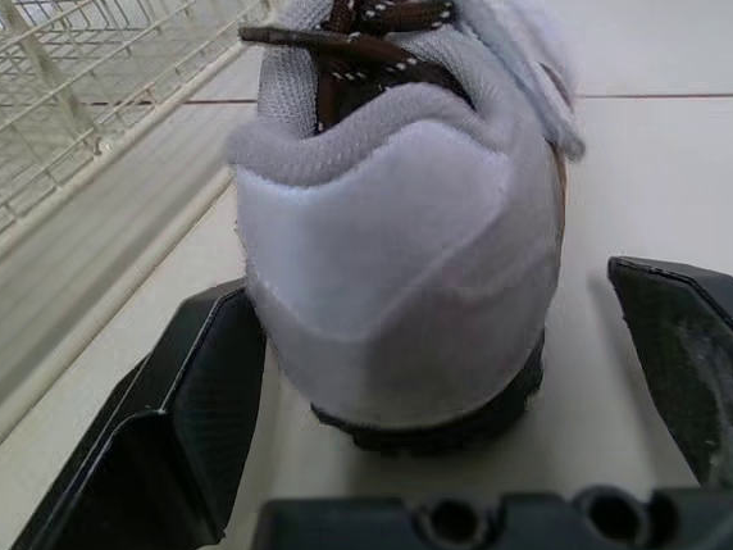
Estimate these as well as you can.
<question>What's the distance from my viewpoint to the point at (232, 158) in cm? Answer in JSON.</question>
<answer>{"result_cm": 7.2}</answer>
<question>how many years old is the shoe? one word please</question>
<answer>unknown</answer>
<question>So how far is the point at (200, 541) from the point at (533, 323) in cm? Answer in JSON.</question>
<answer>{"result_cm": 6.0}</answer>
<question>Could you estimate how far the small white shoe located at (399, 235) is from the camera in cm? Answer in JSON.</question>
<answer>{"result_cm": 6.0}</answer>
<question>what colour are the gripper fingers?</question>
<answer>black</answer>
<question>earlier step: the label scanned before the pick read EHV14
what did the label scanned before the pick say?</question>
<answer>the label read EHV14.</answer>
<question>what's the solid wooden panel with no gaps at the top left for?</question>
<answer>that's not a solid wooden panel, it's a pale wire grid with gaps.</answer>
